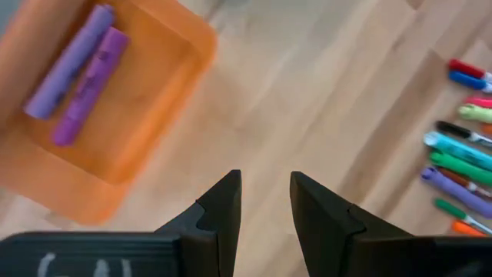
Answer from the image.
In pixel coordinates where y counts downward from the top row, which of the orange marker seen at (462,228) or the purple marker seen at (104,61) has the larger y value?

the orange marker

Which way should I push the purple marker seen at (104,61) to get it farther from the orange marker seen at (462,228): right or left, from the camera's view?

left

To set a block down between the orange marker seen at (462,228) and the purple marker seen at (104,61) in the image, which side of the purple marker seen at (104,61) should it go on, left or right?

right

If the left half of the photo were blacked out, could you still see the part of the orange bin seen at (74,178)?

no

